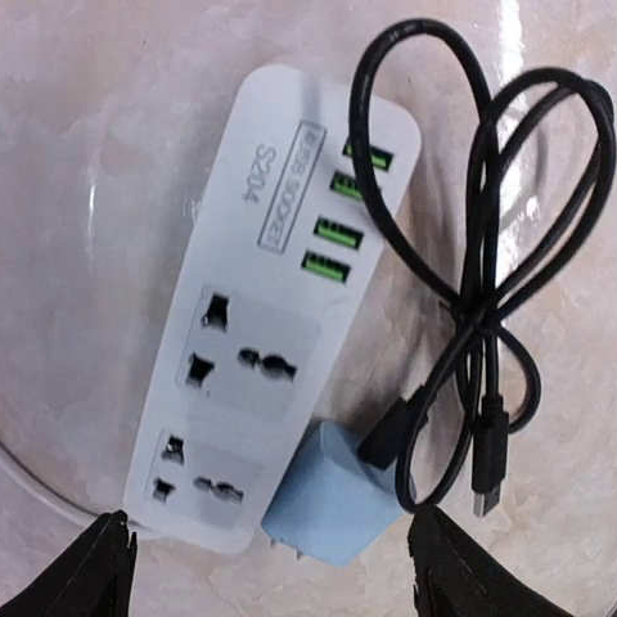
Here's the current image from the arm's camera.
Camera-to-white power strip at column 262, row 309 range?
122 mm
left/right + up/down from the tool axis to the white power strip at column 262, row 309
1 mm to the left; 34 mm up
Looking at the image, is the blue plug at column 337, row 499 situated on the gripper's left or right?
right
